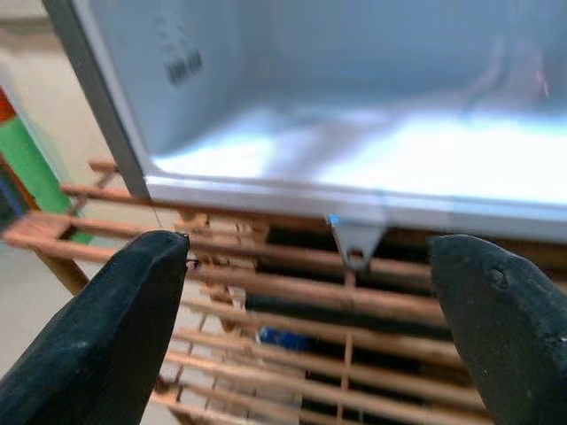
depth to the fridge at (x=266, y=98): 14.3 inches
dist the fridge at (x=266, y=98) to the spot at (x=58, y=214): 8.7 inches
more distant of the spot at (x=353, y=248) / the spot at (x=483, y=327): the spot at (x=353, y=248)
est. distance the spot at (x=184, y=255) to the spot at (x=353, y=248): 7.1 inches
